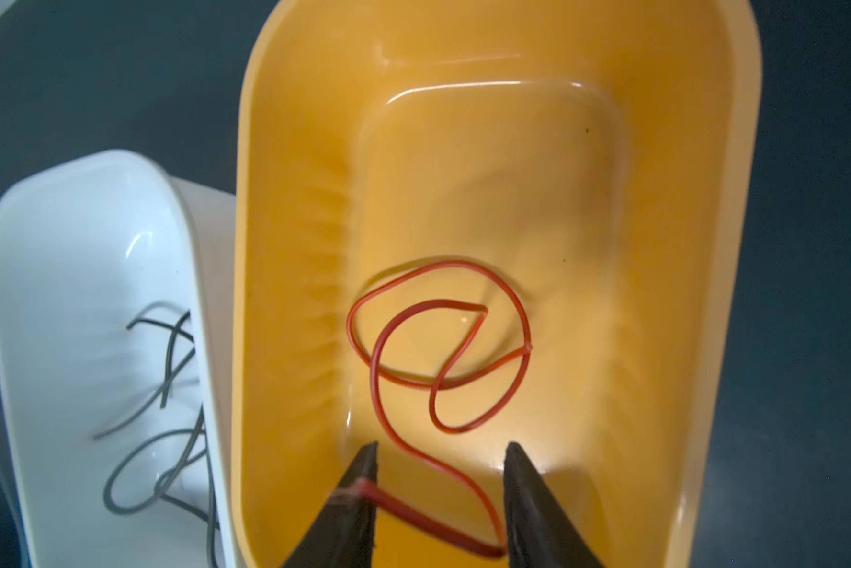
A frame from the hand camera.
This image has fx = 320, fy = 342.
How far would my fingertips travel in a straight line to get to the yellow tub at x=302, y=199?
Answer:
I estimate 4.6 inches.
